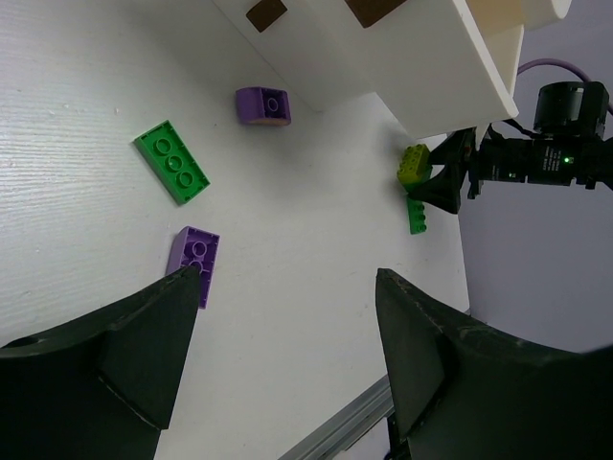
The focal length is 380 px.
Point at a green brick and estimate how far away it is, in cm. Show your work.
Pixel: (160, 144)
Edges: (150, 130), (193, 195)
Span in pixels = sqrt((193 - 150)^2 + (195 - 130)^2) = 78 px
Real span: about 6.3 cm
Distance = focal length * real span / span in pixels = 380 * 6.3 / 78 = 30.7 cm
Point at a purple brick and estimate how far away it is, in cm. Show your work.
Pixel: (261, 105)
Edges: (263, 88), (263, 124)
Span in pixels = 124 - 88 = 36 px
Real span: about 3.5 cm
Distance = focal length * real span / span in pixels = 380 * 3.5 / 36 = 36.9 cm
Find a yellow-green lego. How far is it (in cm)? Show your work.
Pixel: (414, 165)
Edges: (405, 187), (422, 144)
Span in pixels = sqrt((422 - 405)^2 + (187 - 144)^2) = 46 px
Real span: about 7.2 cm
Distance = focal length * real span / span in pixels = 380 * 7.2 / 46 = 59.5 cm
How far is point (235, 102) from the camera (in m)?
0.37
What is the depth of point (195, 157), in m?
0.34
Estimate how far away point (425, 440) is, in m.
0.09
